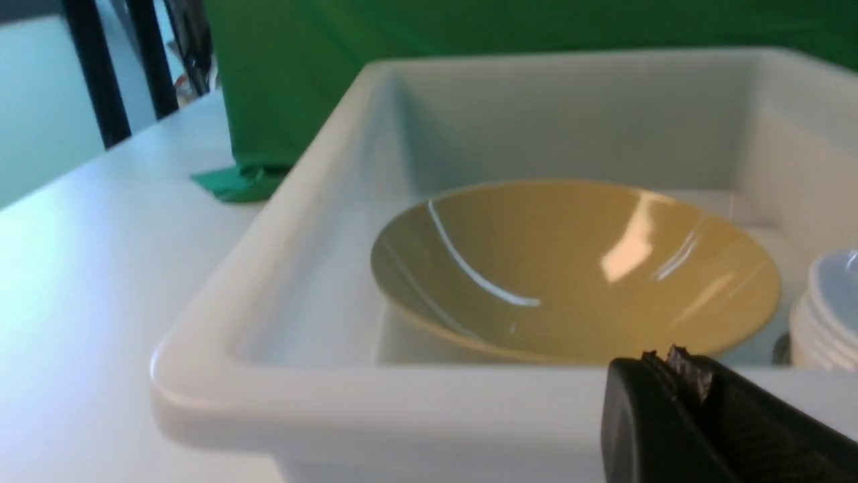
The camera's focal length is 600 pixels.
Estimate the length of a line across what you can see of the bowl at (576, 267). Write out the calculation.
Physical size ≈ 21.1 cm
Edges: (370, 262), (780, 283)
Size in pixels = √((780 - 370)² + (283 - 262)²) = 411 px
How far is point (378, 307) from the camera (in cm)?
40.9
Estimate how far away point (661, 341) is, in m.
0.355
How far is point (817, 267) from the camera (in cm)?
29.2
